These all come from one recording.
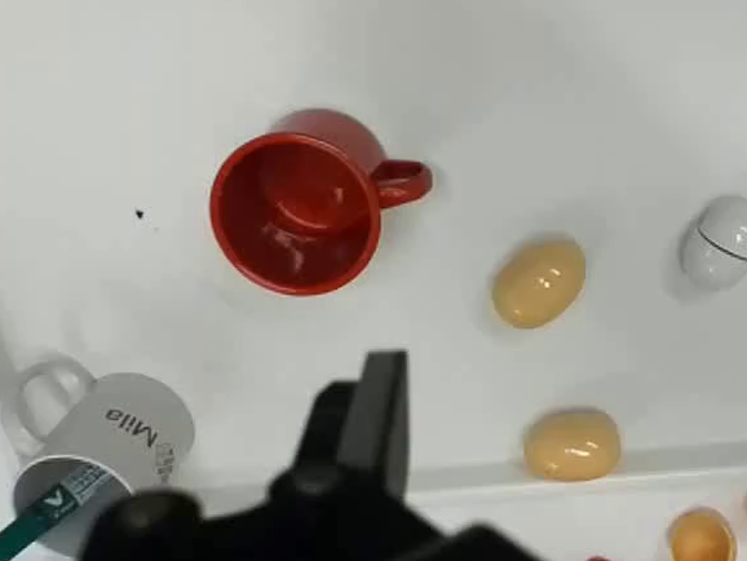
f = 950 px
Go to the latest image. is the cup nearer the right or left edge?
Left.
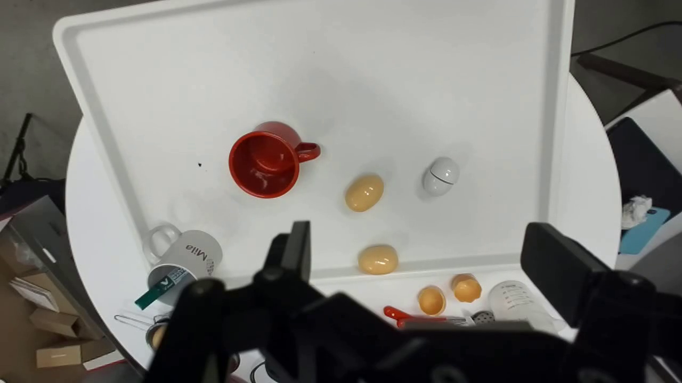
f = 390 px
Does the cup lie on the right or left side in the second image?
Left.
